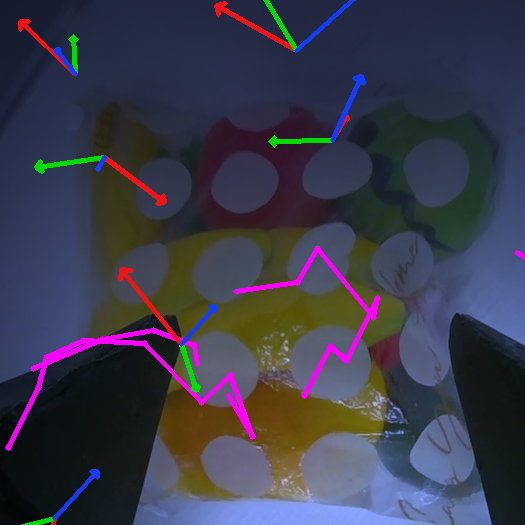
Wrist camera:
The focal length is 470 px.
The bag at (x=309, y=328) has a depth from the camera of 7.8 inches.
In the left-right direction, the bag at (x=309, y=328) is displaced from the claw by 0.1 inches to the right.
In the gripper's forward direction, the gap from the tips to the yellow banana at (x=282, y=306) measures 1.3 inches.
